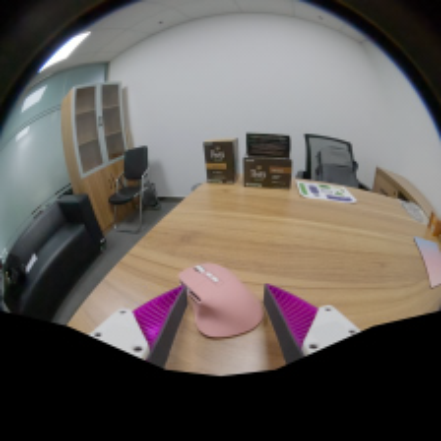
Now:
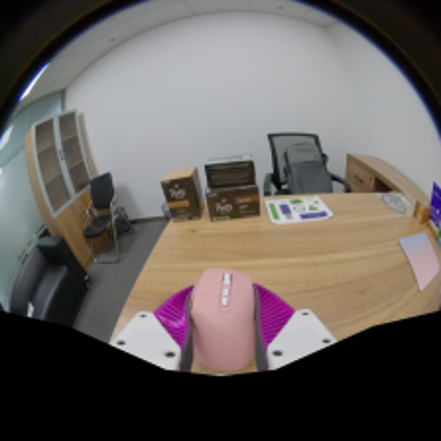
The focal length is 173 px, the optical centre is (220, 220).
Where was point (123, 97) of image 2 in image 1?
[169, 78]
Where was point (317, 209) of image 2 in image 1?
[343, 195]
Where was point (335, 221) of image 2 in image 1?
[358, 207]
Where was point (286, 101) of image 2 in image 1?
[325, 107]
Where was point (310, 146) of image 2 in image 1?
[342, 151]
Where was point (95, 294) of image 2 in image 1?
[106, 258]
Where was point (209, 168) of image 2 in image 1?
[250, 136]
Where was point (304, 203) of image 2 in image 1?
[331, 189]
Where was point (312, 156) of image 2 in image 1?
[343, 161]
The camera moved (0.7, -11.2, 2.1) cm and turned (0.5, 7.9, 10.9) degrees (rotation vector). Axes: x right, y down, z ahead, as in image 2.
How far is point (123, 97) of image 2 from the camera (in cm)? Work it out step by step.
Match in image 1: (169, 78)
Lens distortion: too large to triangulate
Estimated depth: about 129.7 cm
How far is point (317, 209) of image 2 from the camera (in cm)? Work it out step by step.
Match in image 1: (343, 195)
Lens distortion: too large to triangulate
Estimated depth: about 48.5 cm
